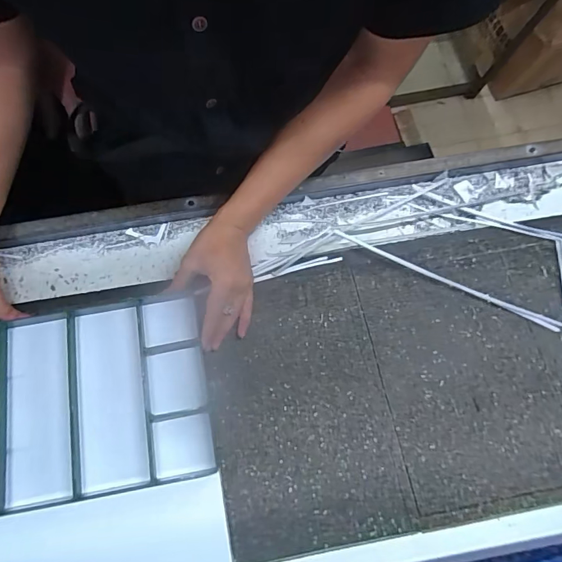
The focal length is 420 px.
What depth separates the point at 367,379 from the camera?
533 mm

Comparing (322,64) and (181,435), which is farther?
(181,435)

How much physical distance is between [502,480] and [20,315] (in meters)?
0.602

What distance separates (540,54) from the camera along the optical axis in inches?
70.25

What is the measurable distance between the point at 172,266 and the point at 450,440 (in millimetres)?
403

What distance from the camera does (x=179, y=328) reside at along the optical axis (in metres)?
0.512

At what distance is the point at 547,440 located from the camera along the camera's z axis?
53.2 cm

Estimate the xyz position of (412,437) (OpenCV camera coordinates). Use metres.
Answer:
(0.149, 0.179, 0.517)

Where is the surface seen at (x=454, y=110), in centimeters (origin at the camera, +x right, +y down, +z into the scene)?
(81.9, -81.6, 203.4)

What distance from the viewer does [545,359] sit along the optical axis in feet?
1.835

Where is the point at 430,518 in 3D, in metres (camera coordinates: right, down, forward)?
(0.161, 0.258, 0.499)

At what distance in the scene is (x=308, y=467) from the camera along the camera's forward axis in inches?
19.61

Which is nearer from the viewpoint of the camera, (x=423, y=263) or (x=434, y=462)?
(x=434, y=462)

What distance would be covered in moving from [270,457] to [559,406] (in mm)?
347

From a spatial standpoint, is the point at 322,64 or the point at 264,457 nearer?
the point at 322,64

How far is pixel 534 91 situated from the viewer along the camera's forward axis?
2.032m

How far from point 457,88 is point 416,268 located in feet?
6.020

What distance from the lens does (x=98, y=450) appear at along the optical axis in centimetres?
47.7

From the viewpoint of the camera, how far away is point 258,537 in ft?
1.549

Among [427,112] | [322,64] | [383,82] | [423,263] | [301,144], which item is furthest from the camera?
[427,112]

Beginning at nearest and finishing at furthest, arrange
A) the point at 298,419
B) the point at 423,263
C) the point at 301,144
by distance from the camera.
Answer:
the point at 301,144, the point at 298,419, the point at 423,263

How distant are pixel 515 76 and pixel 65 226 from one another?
2.031 metres

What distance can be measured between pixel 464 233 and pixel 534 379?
201 millimetres
